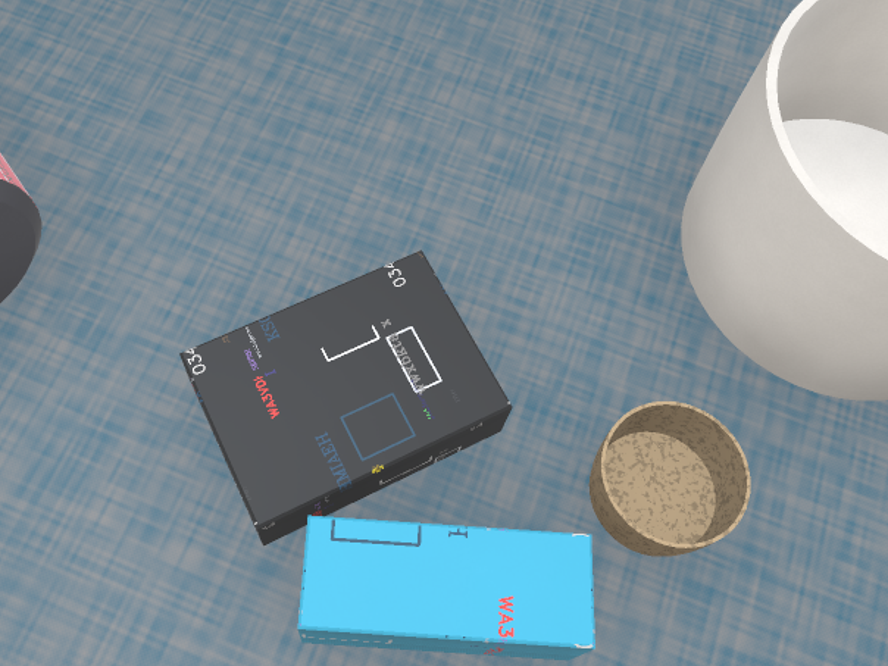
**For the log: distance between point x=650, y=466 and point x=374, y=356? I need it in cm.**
9 cm

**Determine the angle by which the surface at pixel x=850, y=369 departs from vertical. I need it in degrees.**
2 deg

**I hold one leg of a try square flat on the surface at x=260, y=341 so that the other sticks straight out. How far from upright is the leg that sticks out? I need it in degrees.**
0 deg

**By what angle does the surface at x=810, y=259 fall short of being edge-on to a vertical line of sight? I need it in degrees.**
0 deg

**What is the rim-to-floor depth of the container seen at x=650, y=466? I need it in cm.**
2 cm

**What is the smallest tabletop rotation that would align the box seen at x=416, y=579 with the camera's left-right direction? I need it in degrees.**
2 deg

